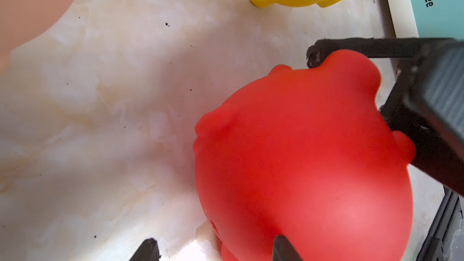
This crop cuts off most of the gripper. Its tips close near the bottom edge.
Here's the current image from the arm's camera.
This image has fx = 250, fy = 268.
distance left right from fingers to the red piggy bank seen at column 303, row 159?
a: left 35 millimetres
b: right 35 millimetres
b: right 35 millimetres

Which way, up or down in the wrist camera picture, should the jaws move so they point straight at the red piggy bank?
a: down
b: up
b: up

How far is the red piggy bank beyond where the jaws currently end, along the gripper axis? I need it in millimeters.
14 millimetres

